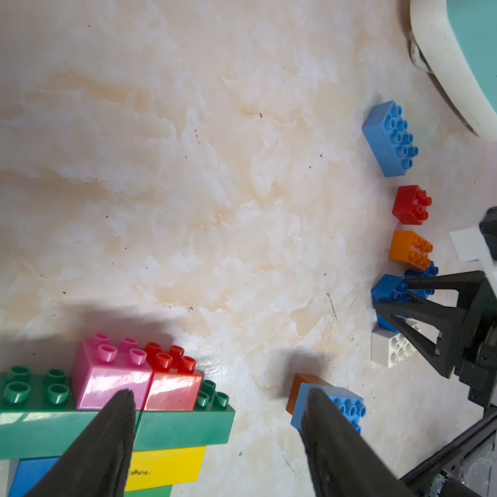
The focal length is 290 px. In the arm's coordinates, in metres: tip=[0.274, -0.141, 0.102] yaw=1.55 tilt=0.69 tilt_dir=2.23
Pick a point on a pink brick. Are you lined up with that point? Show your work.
Pink brick: pixel (111, 367)
Spot straight below the gripper: (134, 328)
Gap right in the image ~ -0.020 m
Gap up in the image ~ -0.004 m
Image right, in the arm's axes = (cos(yaw), sin(yaw)) = (cos(1.55), sin(1.55)) = (0.021, 1.000)
Image up, in the arm's axes = (-sin(yaw), cos(yaw)) = (-1.000, 0.021)
Move = gap right * image right + gap up * image up = -0.020 * (0.021, 1.000) + (-0.004) * (-1.000, 0.021) = (0.004, -0.020) m
Goal = tip + move = (0.274, -0.141) + (0.004, -0.020) = (0.278, -0.161) m
Length of the move = sqrt(0.004**2 + (-0.020)**2) = 0.02040 m
Lined up (within 0.02 m)? 0.02040 >= 0.02, so no
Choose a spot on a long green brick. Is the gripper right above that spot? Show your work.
Long green brick: pixel (32, 429)
Spot straight below the gripper: (134, 328)
Gap right in the image ~ -0.053 m
Gap up in the image ~ -0.021 m
Image right, in the arm's axes = (cos(yaw), sin(yaw)) = (cos(1.55), sin(1.55)) = (0.021, 1.000)
Image up, in the arm's axes = (-sin(yaw), cos(yaw)) = (-1.000, 0.021)
Move = gap right * image right + gap up * image up = -0.053 * (0.021, 1.000) + (-0.021) * (-1.000, 0.021) = (0.020, -0.053) m
Goal = tip + move = (0.274, -0.141) + (0.020, -0.053) = (0.294, -0.194) m
Length of the move = sqrt(0.020**2 + (-0.053)**2) = 0.057 m
Lined up (within 0.02 m)? 0.057 >= 0.02, so no
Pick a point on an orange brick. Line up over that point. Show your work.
Orange brick: pixel (410, 249)
Spot straight below the gripper: (134, 328)
Gap right in the image ~ 0.295 m
Gap up in the image ~ 0.033 m
Image right, in the arm's axes = (cos(yaw), sin(yaw)) = (cos(1.55), sin(1.55)) = (0.021, 1.000)
Image up, in the arm's axes = (-sin(yaw), cos(yaw)) = (-1.000, 0.021)
Move = gap right * image right + gap up * image up = 0.295 * (0.021, 1.000) + 0.033 * (-1.000, 0.021) = (-0.027, 0.296) m
Goal = tip + move = (0.274, -0.141) + (-0.027, 0.296) = (0.247, 0.155) m
Length of the move = sqrt((-0.027)**2 + 0.296**2) = 0.297 m
Lined up before moving (within 0.02 m)? 0.297 >= 0.02, so no
